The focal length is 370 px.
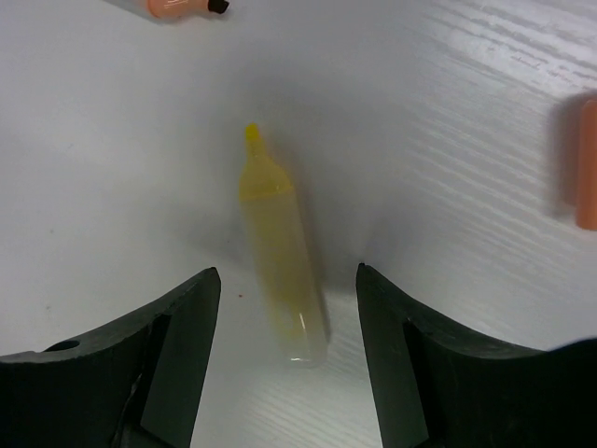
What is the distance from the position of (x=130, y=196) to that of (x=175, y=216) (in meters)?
0.024

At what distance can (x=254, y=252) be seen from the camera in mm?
157

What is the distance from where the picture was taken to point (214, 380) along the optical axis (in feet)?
0.627

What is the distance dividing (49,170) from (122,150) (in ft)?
0.146

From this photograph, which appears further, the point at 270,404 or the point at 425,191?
the point at 270,404

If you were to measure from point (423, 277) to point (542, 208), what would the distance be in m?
0.048

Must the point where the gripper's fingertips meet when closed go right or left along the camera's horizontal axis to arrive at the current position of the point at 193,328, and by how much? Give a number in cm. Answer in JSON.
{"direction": "left", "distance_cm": 2.8}

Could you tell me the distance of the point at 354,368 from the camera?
0.547ft

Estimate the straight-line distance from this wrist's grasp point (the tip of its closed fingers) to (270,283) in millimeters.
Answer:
11

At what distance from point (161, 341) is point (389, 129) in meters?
0.100

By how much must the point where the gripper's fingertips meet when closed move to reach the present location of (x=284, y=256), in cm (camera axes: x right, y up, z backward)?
(-0.1, 0.7, -0.1)

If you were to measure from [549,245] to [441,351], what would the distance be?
0.092 metres

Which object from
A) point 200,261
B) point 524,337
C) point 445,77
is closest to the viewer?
point 445,77

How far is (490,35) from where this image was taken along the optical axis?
0.115m

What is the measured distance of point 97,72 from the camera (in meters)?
0.153

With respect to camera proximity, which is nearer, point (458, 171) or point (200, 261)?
point (458, 171)

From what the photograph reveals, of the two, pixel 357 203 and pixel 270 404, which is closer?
pixel 357 203

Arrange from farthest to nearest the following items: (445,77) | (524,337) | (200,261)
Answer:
(200,261) → (524,337) → (445,77)

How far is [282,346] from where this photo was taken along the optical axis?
0.168m

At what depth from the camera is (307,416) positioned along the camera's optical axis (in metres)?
0.183

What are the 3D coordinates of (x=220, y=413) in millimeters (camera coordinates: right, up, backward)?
(-43, -100, -197)

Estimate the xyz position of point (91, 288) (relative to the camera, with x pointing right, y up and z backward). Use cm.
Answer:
(-11.0, -3.3, -19.3)

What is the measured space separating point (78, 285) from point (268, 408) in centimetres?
11.9

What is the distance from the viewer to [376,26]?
12.2 cm

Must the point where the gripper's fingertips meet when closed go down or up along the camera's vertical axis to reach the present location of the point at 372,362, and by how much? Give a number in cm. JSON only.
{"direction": "down", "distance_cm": 2.5}

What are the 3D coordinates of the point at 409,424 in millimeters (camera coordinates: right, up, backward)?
(24, -43, -80)

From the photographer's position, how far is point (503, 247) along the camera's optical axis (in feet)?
0.440
